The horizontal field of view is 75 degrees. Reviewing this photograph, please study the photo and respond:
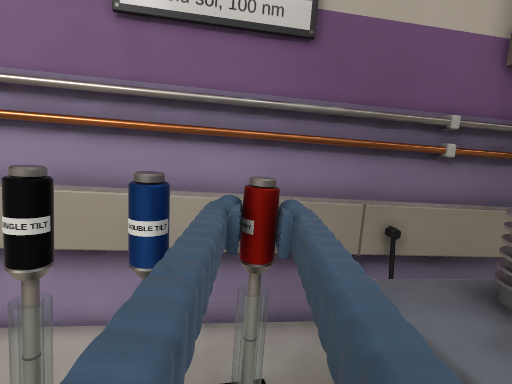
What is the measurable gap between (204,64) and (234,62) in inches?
1.70

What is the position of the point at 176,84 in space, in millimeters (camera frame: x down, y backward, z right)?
(-152, -471, -112)

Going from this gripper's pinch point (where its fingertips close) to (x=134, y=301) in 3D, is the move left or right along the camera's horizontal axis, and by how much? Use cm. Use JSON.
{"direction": "left", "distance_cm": 4.3}

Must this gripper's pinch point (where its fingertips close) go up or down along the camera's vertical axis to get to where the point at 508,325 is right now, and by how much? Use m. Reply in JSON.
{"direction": "down", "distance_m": 0.075}

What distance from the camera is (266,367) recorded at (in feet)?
1.423

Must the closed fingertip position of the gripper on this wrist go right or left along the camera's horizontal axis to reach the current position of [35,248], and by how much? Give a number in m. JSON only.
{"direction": "left", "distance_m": 0.164}

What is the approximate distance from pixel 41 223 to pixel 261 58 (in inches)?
14.37

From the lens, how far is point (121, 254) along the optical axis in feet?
1.619

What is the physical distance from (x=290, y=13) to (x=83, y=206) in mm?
388

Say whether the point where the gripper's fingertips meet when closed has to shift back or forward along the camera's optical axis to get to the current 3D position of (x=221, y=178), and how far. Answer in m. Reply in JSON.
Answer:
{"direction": "forward", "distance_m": 0.200}

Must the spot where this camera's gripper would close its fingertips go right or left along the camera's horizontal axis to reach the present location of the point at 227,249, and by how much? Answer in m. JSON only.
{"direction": "left", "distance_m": 0.026}

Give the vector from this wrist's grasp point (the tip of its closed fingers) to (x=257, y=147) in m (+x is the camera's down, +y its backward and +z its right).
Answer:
(-0.097, -0.203, -0.001)

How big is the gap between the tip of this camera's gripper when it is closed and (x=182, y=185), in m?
0.226

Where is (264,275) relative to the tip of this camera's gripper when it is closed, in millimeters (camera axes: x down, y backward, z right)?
(105, -235, 11)

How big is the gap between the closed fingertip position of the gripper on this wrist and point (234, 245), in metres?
0.040

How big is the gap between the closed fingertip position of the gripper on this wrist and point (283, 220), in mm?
40

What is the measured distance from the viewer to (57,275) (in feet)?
1.582

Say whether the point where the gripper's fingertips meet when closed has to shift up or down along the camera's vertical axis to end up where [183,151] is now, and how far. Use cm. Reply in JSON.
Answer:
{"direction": "up", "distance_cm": 8.9}

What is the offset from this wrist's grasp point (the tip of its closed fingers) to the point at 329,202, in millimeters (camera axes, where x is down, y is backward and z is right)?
(-14, -190, 106)

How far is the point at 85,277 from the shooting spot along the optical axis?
489 mm
